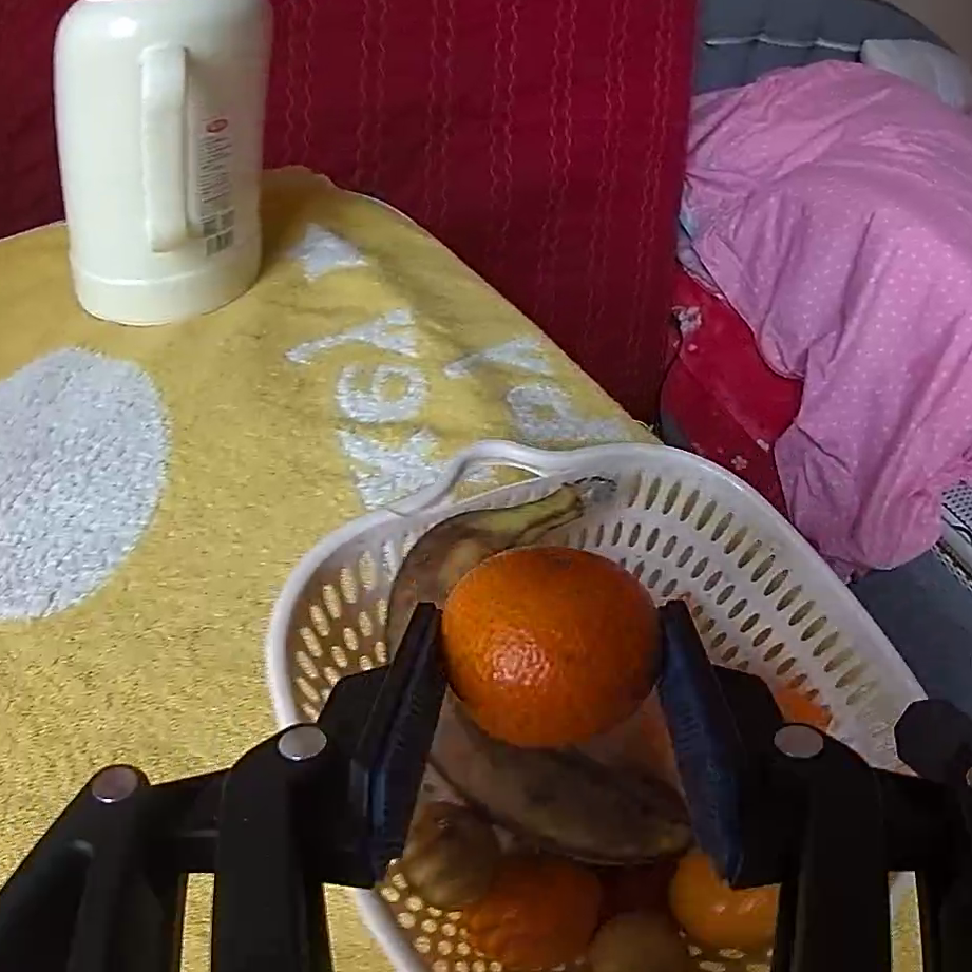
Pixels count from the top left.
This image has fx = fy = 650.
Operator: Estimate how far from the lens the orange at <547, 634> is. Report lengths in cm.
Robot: 10cm
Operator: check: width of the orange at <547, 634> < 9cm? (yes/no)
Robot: yes
